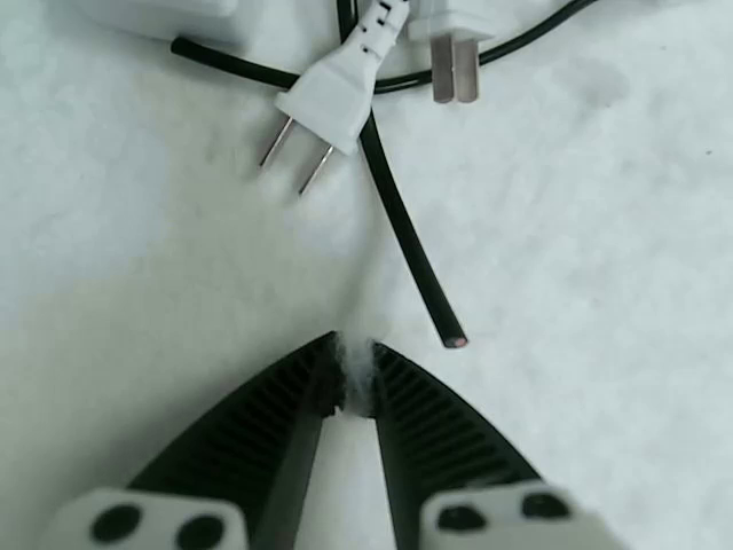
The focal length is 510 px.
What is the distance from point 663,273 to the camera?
0.447ft

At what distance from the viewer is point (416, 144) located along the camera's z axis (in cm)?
13.8

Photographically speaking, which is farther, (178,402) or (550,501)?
(178,402)

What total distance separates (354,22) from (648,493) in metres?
0.144

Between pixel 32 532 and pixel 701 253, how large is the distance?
186mm

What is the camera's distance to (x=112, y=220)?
136 millimetres

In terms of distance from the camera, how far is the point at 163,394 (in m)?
0.132

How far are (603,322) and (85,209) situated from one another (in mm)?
138

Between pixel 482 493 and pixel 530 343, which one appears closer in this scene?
pixel 482 493

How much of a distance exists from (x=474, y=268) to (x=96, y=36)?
0.120 meters

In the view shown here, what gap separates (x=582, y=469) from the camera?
0.132m

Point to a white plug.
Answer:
(333,102)

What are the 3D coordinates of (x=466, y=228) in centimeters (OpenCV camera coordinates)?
(2.4, -1.2, 13.7)

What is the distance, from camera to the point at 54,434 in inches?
5.15

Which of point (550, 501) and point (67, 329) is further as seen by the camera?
point (67, 329)

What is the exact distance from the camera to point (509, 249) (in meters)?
0.136

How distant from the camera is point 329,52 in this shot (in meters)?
0.141

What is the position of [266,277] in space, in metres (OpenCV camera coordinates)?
(-0.029, 0.001, 0.135)
